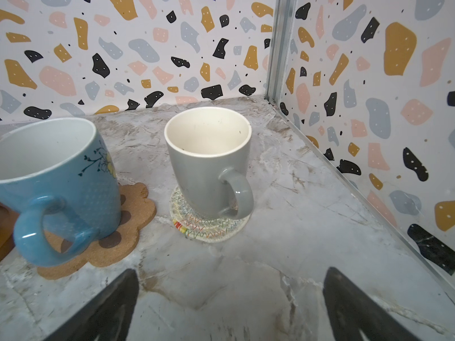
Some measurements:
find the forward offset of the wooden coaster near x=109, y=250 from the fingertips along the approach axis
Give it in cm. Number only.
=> 8.2
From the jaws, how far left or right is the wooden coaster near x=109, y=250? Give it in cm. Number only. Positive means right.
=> -12.5
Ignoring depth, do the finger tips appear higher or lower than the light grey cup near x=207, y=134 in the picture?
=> lower
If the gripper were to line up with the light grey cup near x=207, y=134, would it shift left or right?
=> left
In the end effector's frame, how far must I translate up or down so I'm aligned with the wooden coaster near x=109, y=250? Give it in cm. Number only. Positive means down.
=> 7.4
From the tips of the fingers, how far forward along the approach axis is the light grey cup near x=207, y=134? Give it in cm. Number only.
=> 15.2
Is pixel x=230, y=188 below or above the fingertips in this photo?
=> above
